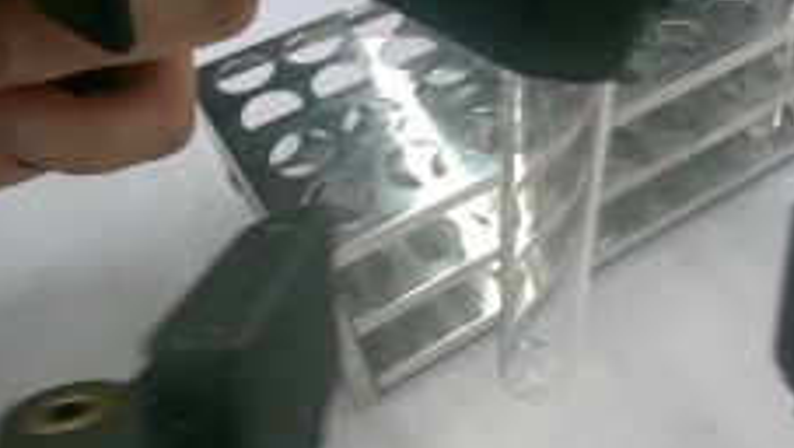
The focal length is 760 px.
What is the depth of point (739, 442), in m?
0.23
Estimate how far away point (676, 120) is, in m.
0.26
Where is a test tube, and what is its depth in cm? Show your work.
Location: (561, 250)
Opposite edges: (503, 236), (594, 237)
Size in pixels = √((594 - 503)² + (237 - 236)²) = 91 px
True size ≈ 1.4 cm
Depth = focal length · true size / size in pixels = 760 · 1.4 / 91 = 11.7 cm
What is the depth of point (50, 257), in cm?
30.1
